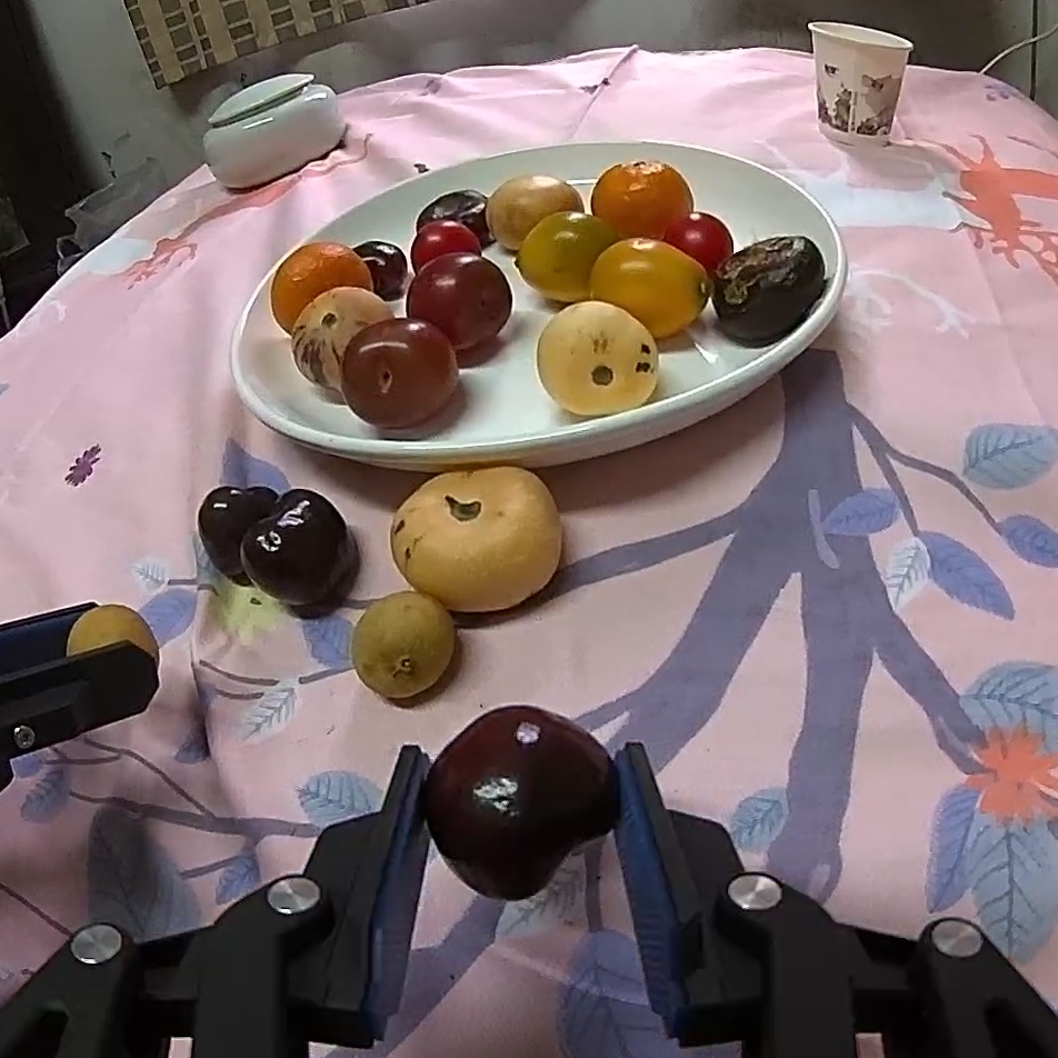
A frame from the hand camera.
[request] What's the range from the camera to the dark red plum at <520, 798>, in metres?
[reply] Around 0.11 metres.
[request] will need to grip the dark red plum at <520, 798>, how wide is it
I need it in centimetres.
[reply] roughly 3 centimetres
